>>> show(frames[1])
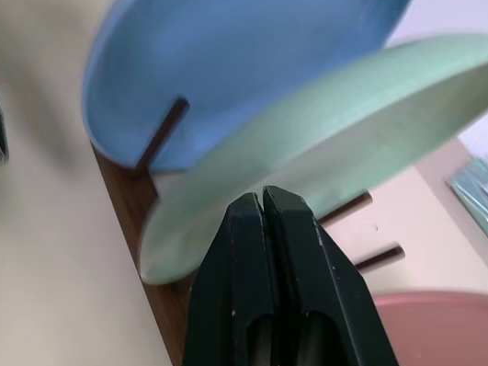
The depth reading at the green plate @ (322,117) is 9 cm.
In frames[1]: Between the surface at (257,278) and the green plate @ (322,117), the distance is 5 cm.
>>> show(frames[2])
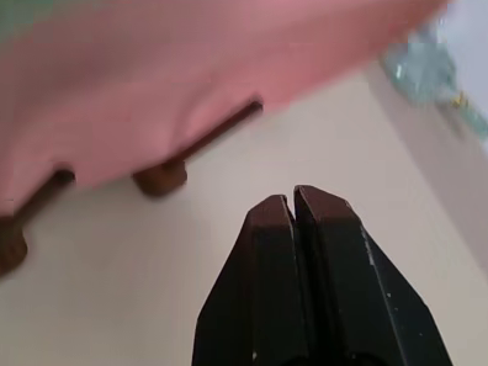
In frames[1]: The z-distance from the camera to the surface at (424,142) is 20 cm.
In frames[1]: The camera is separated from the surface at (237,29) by 19 cm.
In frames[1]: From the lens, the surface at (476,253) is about 48 cm away.
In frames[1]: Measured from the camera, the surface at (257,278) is 6 cm away.
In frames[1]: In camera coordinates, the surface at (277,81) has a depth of 24 cm.
